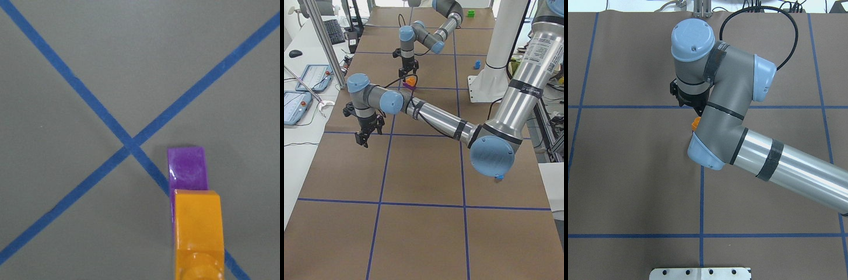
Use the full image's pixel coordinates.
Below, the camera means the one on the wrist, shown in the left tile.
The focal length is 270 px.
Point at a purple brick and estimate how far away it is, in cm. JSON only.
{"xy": [186, 167], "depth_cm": 21.5}
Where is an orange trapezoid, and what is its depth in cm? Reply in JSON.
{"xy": [198, 224], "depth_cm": 17.1}
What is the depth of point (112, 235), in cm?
24.8
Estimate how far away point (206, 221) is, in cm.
17.1
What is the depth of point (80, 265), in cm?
25.1
